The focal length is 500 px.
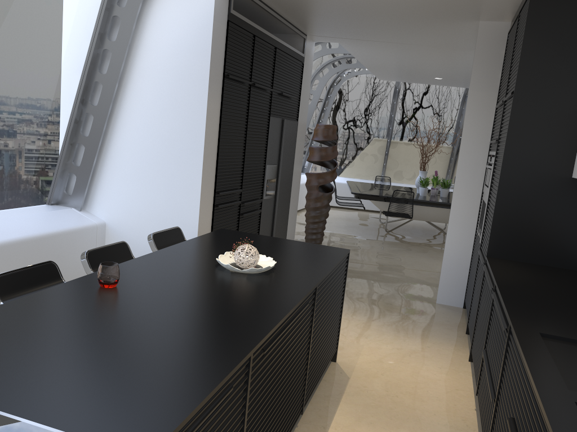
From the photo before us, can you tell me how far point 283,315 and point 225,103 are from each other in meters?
2.87

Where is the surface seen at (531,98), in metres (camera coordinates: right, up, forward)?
(1.74, 0.84, 3.58)

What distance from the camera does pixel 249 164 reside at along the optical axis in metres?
5.30

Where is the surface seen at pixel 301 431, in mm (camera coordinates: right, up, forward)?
(70, -1200, 2776)

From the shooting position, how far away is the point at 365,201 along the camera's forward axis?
11.8m

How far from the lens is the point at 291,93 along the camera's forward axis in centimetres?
622

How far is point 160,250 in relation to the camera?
300cm

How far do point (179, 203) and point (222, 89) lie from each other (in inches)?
42.7

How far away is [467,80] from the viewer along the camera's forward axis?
8.94 metres

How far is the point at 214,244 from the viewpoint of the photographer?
10.8 feet

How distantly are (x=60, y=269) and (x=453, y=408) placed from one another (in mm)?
3274

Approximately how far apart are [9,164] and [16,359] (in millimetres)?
3094

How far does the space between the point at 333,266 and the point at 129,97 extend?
262 centimetres

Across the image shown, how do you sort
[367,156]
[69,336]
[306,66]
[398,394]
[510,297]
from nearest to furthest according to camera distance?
[69,336], [510,297], [398,394], [306,66], [367,156]

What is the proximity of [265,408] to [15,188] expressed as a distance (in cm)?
332

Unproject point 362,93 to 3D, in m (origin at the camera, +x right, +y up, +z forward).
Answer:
(1.70, 2.82, 11.45)

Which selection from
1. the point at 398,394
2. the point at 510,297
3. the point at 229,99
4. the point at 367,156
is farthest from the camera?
the point at 367,156

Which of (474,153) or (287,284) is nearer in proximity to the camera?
(287,284)

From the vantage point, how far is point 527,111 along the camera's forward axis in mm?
3596

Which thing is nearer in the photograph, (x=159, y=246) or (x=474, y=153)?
(x=159, y=246)

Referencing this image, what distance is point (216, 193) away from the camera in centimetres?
465

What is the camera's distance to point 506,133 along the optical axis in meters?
3.83

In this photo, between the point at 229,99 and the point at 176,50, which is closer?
the point at 176,50
